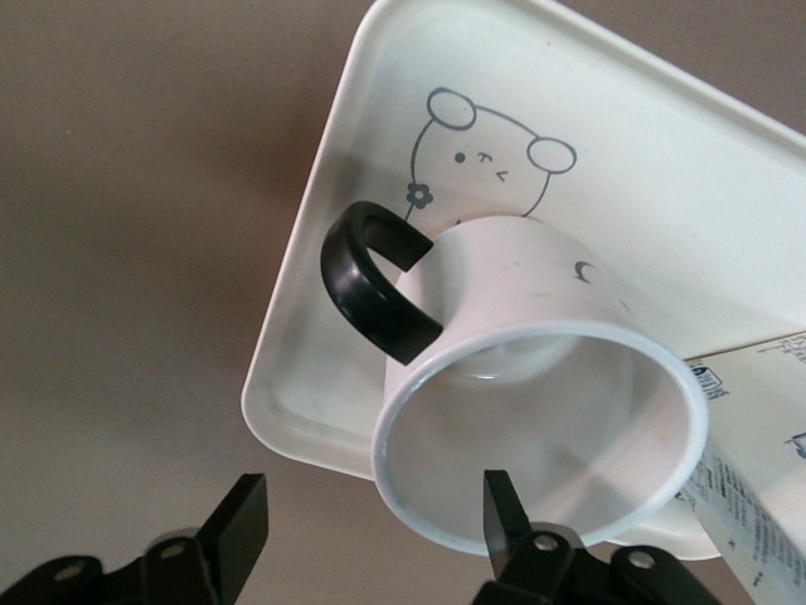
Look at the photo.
Is the cup at (524, 371) higher or lower than the gripper's aim point in the wrist camera, and by what distance?
[a] down by 2.7 cm [b] up by 2.7 cm
=> b
Is the separation between the black handle at (379, 311) and the tool tip below 4 cm?
[a] Yes [b] No
=> b
What lateral correction lines the TCP up with the tray at (476, 107)?
[a] left by 3.5 cm [b] right by 3.5 cm
=> b
